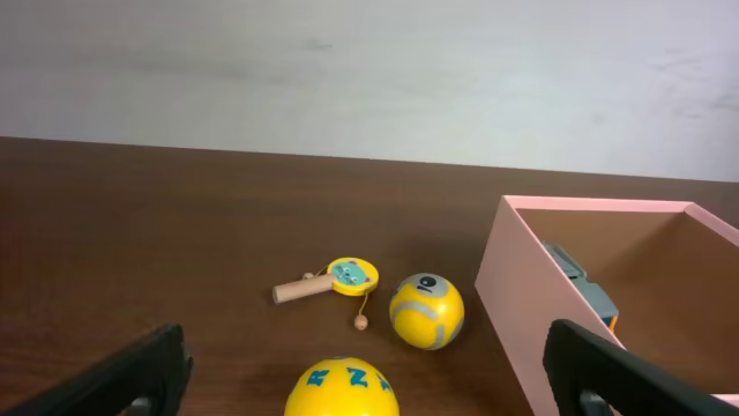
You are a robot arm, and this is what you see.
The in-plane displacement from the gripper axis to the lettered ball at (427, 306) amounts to 4 centimeters right and 11 centimeters down.
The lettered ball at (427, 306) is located 19 centimeters from the end effector's fingertips.
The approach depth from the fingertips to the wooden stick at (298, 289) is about 19 centimeters.
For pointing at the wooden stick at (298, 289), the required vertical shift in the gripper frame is down.
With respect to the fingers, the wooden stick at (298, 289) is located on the left.
